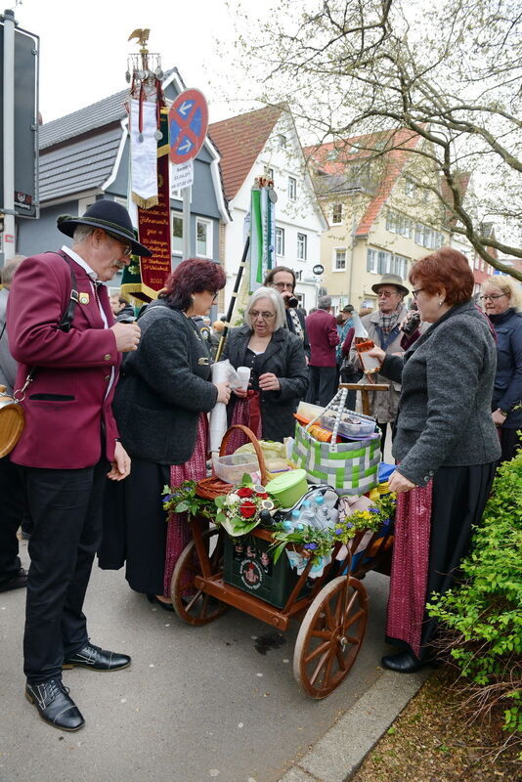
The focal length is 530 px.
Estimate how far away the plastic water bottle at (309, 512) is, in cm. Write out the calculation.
Edge pixels: (309, 500), (307, 524)
Real size ≈ 10.4 cm
Size in the image = √((309 − 307)² + (524 − 500)²) = 24 px
Distance from the camera = focal length × real size / size in the image = 530 × 10.4 / 24 = 229.7 cm
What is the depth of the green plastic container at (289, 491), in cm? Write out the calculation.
Edge pixels: (271, 498), (306, 474)
Real size ≈ 18.8 cm
Size in the image = √((306 − 271)² + (498 − 474)²) = 42 px
Distance from the camera = focal length × real size / size in the image = 530 × 18.8 / 42 = 237.2 cm
